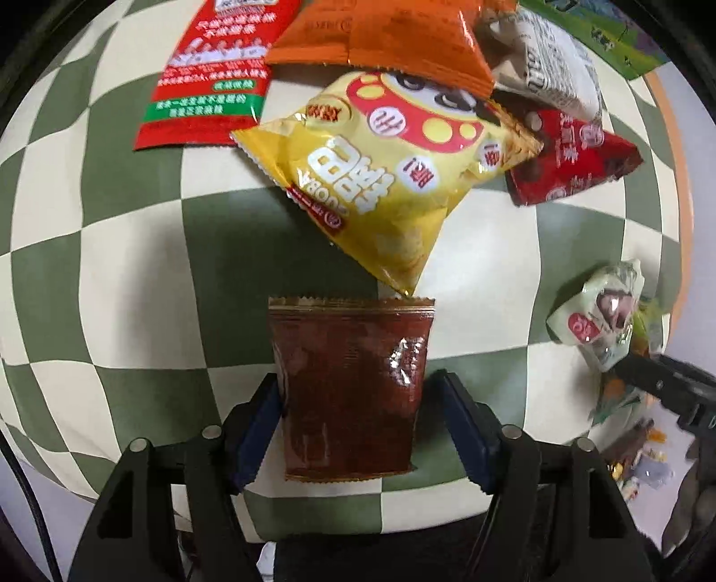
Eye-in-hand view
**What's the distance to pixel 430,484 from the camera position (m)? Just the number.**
0.127

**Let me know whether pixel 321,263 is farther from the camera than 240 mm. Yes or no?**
No

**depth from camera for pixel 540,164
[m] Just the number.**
0.087

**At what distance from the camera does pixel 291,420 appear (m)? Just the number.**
0.097

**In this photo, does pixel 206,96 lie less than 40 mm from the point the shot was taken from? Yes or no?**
No

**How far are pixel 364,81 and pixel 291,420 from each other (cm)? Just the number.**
13.0

